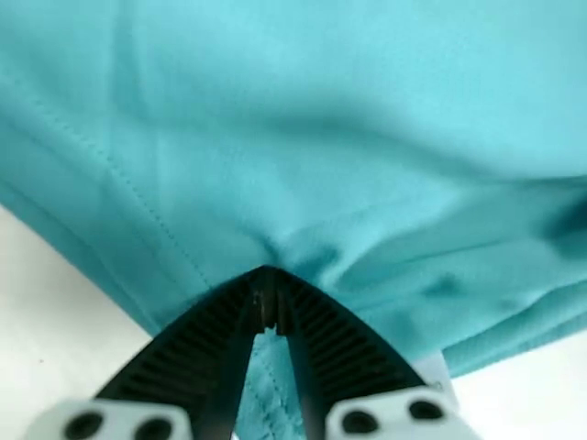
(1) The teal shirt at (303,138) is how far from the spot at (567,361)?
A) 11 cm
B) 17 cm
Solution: A)
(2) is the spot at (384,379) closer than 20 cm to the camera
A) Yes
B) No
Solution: A)
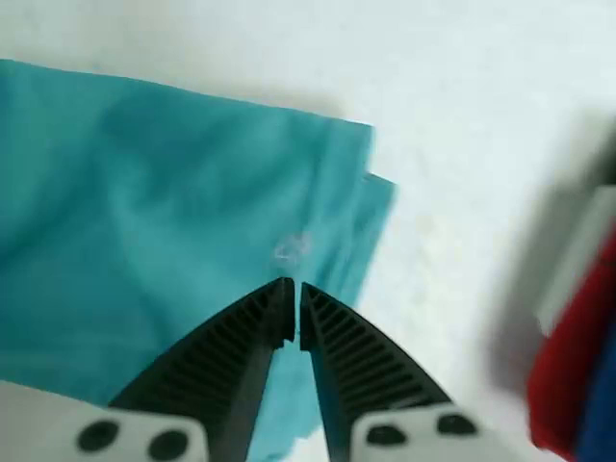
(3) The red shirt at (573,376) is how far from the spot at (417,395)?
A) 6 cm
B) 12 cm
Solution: B)
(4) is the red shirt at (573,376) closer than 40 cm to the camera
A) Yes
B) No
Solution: A)
